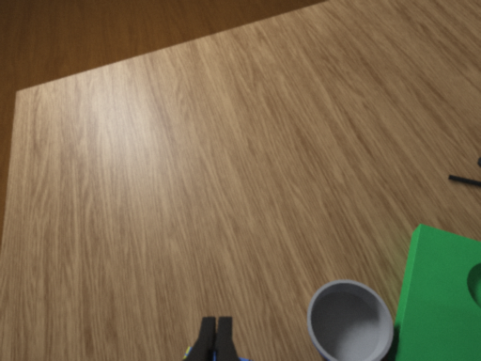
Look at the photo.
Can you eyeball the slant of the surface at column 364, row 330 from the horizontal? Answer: 0 degrees
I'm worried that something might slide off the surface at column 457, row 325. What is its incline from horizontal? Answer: 0 degrees
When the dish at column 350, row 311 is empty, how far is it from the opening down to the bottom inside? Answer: 29 mm
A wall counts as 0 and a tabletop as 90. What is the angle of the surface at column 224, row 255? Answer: 90 degrees
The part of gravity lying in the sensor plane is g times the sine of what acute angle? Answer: 32 degrees
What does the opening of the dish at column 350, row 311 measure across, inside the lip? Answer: 71 mm
